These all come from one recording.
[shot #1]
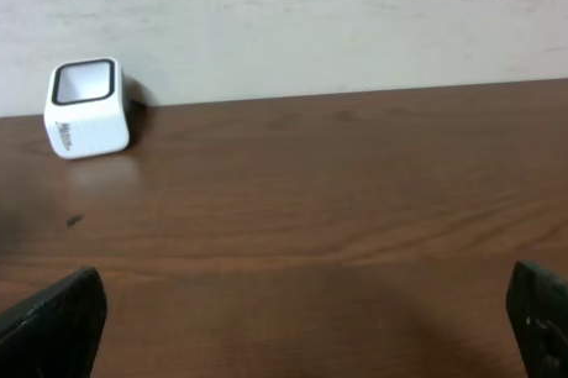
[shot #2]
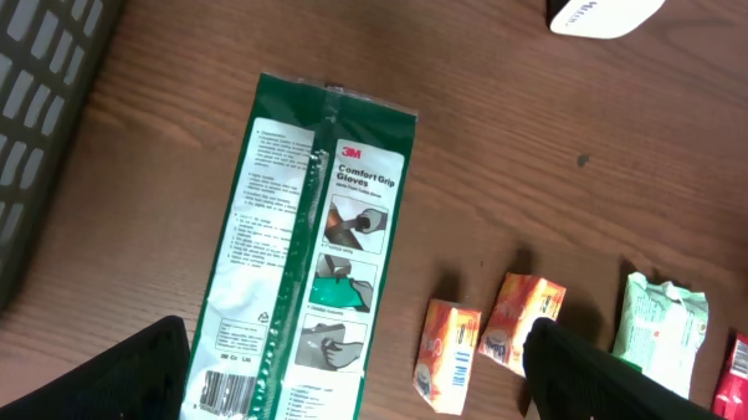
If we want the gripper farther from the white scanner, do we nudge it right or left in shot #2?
Left
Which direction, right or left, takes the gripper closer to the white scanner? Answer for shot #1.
Left
